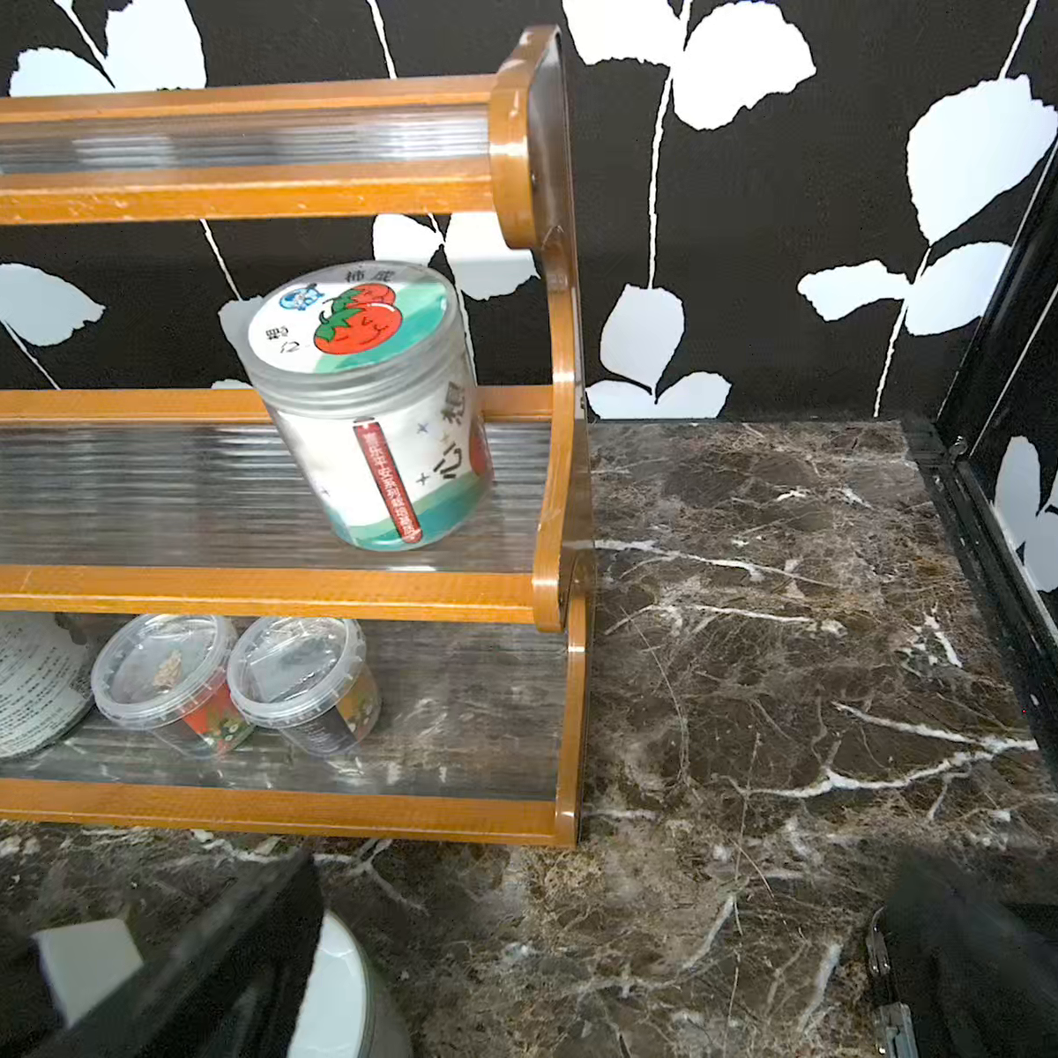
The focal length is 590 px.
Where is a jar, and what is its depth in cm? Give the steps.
Pixel: (354, 350)
Edges: (291, 451), (471, 351)
Size in pixels = √((471 - 291)² + (451 - 351)²) = 206 px
Physical size ≈ 7.9 cm
Distance from the camera = focal length × physical size / size in pixels = 590 × 7.9 / 206 = 22.6 cm
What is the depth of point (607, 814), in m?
0.34
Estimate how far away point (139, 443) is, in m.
0.33
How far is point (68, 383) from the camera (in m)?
0.61
